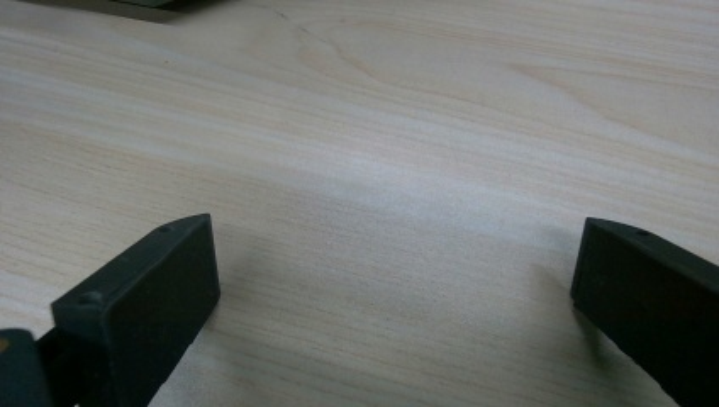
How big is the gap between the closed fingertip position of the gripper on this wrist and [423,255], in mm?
17

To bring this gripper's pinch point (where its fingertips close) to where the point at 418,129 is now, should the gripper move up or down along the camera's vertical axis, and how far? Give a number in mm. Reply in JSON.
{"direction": "up", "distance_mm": 38}

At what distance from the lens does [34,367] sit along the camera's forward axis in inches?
1.86

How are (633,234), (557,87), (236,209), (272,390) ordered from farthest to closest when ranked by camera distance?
(557,87) → (236,209) → (272,390) → (633,234)

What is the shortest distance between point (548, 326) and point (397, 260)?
49 mm

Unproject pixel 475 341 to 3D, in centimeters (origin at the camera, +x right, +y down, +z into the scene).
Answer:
(3.5, 4.0, 10.8)

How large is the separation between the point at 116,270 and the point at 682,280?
0.326 ft

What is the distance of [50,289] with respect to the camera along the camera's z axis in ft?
0.374

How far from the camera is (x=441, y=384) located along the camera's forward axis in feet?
0.336

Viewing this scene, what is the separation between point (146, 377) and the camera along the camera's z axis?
63 millimetres

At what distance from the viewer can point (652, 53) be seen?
0.170m

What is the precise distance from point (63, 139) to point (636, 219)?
21.5cm

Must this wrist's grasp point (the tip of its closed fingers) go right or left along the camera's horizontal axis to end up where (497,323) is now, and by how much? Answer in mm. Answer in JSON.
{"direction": "right", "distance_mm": 33}

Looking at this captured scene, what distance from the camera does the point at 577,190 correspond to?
0.437 feet

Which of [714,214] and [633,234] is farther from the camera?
[714,214]

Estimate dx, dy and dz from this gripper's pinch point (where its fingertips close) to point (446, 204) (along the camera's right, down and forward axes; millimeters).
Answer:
(22, -8, 18)

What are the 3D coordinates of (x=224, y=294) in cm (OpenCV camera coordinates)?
(-4.1, 2.8, 11.4)

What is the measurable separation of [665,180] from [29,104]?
0.826 feet

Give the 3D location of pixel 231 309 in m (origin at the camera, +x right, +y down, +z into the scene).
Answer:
(-0.038, 0.032, 0.112)

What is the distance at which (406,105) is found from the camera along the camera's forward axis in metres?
0.152

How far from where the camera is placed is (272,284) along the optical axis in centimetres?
11.5

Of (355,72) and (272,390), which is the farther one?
(355,72)

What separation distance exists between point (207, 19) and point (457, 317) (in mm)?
175

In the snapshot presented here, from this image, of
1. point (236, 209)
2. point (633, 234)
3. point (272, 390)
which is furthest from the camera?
point (236, 209)

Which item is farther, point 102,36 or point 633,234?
point 102,36

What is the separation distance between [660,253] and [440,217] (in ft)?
0.209

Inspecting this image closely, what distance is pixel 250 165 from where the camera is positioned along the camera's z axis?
0.449 feet
